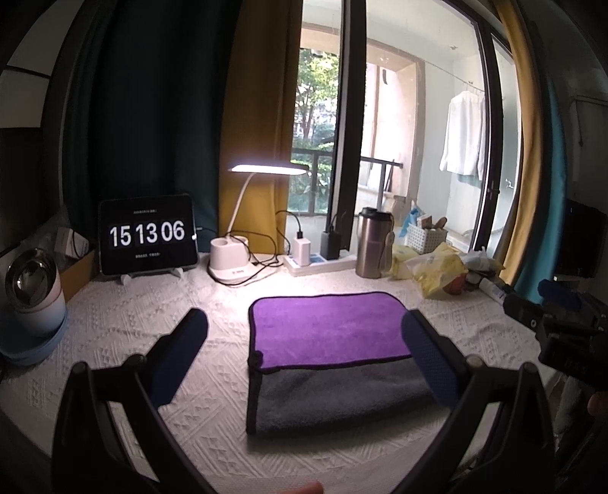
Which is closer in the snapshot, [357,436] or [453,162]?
[357,436]

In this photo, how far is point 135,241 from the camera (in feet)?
1.42

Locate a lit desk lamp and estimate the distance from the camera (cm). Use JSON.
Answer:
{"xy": [231, 266], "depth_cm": 52.6}

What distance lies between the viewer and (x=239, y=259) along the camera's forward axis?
0.53 meters

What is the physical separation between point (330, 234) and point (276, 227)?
134 mm

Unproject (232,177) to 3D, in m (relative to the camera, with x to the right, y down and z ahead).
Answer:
(-0.161, -0.158, 0.509)

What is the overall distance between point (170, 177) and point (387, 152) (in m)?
2.60

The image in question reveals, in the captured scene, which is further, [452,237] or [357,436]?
[452,237]

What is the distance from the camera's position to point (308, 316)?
1.296 feet

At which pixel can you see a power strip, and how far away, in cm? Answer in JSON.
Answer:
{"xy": [315, 262], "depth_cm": 57.3}

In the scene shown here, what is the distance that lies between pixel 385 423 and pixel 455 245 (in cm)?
223.5

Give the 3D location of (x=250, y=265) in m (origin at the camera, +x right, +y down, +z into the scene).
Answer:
(-0.125, 0.048, 0.556)

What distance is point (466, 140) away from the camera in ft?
4.71

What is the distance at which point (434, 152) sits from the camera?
2116 mm

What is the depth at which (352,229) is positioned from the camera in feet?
2.48

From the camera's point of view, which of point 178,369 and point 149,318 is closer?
point 178,369

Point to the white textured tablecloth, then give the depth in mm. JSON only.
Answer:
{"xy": [125, 342], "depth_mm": 258}

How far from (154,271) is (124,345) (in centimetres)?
25.3

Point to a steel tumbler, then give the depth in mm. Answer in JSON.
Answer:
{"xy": [374, 243], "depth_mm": 525}

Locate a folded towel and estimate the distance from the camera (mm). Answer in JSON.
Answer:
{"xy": [326, 330], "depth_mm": 360}

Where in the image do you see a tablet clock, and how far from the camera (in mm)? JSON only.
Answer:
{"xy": [148, 237], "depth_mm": 455}

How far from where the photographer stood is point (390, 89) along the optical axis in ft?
7.27

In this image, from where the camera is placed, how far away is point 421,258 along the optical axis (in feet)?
1.58
